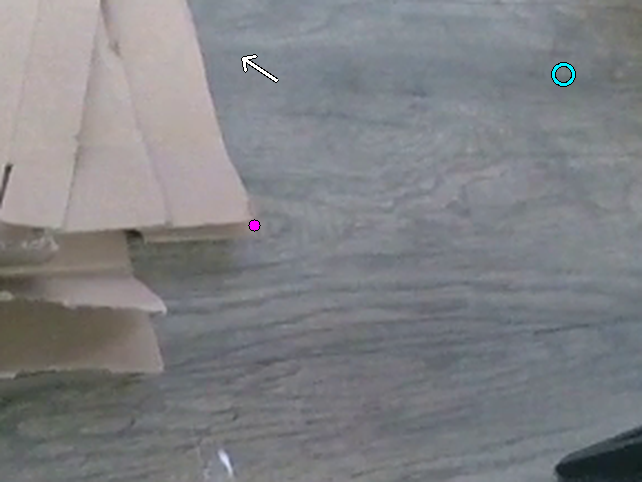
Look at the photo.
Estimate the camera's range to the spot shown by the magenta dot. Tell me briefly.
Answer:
About 15.7 inches from the camera.
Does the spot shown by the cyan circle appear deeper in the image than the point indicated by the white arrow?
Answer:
yes
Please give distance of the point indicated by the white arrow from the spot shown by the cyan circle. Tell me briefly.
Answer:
roughly 8.8 inches
